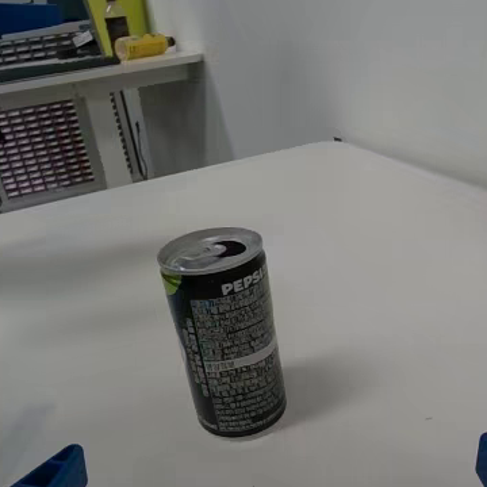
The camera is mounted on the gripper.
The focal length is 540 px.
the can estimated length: 11.3 centimetres
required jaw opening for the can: 4.9 centimetres
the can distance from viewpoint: 25.7 centimetres
